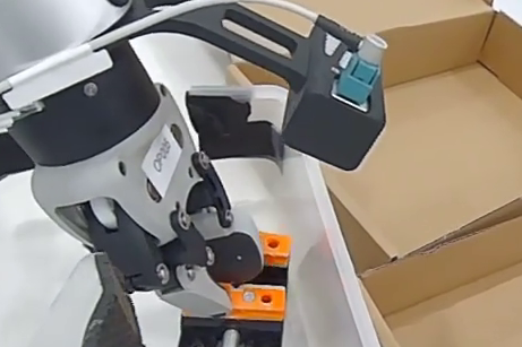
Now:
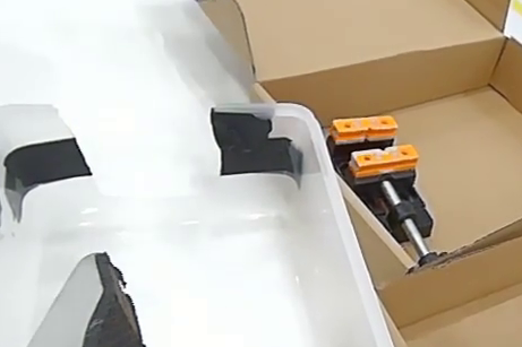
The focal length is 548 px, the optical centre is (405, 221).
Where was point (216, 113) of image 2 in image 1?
[192, 97]
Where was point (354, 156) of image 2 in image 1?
hidden
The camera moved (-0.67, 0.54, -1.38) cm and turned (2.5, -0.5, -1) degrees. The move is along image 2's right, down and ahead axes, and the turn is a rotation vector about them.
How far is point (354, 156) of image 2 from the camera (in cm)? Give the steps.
Same point in image 1: hidden, so can't triangulate
Estimated depth ~ 43.4 cm
